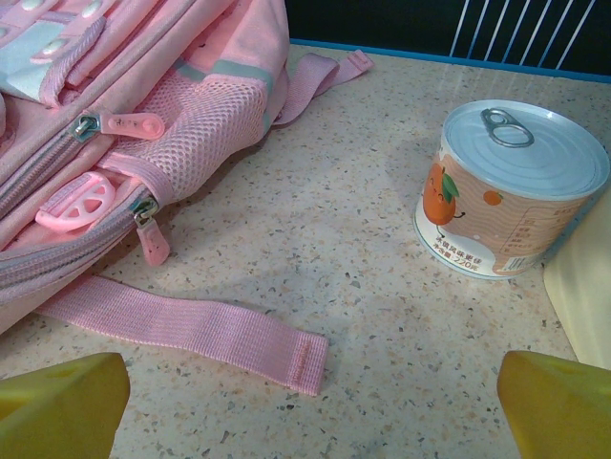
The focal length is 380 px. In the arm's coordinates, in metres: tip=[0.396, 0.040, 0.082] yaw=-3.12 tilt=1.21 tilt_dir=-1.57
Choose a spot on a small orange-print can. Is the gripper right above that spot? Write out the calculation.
Small orange-print can: at (516, 186)
Going straight down, the gripper lands at: (303, 446)
Error right in the image ~ 0.089 m
Error up in the image ~ 0.084 m
Image right, in the arm's axes = (cos(yaw), sin(yaw)) = (cos(-3.12), sin(-3.12)) = (-1.000, -0.022)
Image up, in the arm's axes = (-sin(yaw), cos(yaw)) = (0.022, -1.000)
Move = error right * image right + error up * image up = 0.089 * (-1.000, -0.022) + 0.084 * (0.022, -1.000) = (-0.087, -0.086) m
New position = tip + move = (0.396, 0.040) + (-0.087, -0.086) = (0.309, -0.046) m
Distance to move = sqrt((-0.087)**2 + (-0.086)**2) = 0.122 m
Lined up (within 0.02 m)? 0.122 >= 0.02, so no
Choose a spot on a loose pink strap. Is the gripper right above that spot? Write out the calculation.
Loose pink strap: at (192, 330)
Going straight down, the gripper lands at: (303, 446)
Error right in the image ~ -0.050 m
Error up in the image ~ 0.043 m
Image right, in the arm's axes = (cos(yaw), sin(yaw)) = (cos(-3.12), sin(-3.12)) = (-1.000, -0.022)
Image up, in the arm's axes = (-sin(yaw), cos(yaw)) = (0.022, -1.000)
Move = error right * image right + error up * image up = -0.050 * (-1.000, -0.022) + 0.043 * (0.022, -1.000) = (0.051, -0.042) m
New position = tip + move = (0.396, 0.040) + (0.051, -0.042) = (0.447, -0.002) m
Distance to move = sqrt(0.051**2 + (-0.042)**2) = 0.066 m
Lined up (within 0.02 m)? 0.066 >= 0.02, so no
